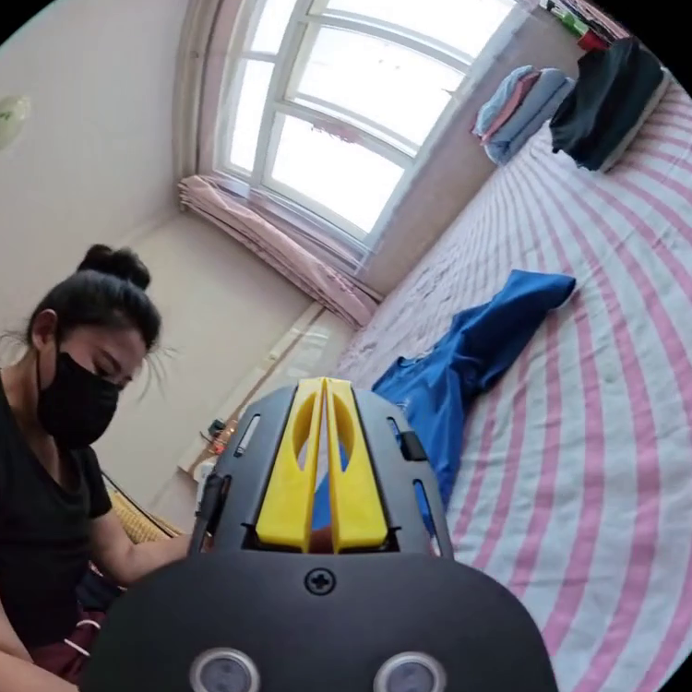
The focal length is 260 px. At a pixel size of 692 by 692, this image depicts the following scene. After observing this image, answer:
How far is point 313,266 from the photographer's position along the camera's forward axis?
3.099 m

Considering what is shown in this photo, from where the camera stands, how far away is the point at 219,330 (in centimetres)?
283.0

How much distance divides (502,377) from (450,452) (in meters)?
0.134

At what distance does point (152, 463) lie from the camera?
1960 mm

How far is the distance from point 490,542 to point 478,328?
1.003 ft

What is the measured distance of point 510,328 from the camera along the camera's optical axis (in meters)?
0.358

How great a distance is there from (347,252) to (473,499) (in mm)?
3187

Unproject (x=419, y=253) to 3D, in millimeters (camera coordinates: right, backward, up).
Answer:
(817, -2777, 1037)

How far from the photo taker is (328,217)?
3126mm

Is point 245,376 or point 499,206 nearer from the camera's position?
point 499,206

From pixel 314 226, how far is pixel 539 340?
3270 millimetres

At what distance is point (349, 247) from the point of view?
3.153 m

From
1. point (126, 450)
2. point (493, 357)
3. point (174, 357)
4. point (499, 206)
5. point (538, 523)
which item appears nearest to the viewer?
point (538, 523)

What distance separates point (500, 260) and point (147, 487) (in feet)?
10.208

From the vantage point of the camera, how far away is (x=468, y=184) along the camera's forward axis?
226.8 cm

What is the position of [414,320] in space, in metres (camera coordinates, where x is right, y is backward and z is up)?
(0.318, -1.187, 0.121)

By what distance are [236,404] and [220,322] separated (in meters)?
1.046

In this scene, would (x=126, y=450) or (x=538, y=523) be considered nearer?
(x=538, y=523)

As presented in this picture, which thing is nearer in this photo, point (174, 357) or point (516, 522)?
point (516, 522)

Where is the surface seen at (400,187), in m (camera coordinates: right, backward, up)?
(0.604, -2.520, 1.696)

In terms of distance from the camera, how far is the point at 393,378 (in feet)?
2.730

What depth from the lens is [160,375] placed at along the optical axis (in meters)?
2.346

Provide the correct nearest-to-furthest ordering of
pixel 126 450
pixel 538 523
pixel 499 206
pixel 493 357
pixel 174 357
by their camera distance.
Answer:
pixel 538 523
pixel 493 357
pixel 499 206
pixel 126 450
pixel 174 357
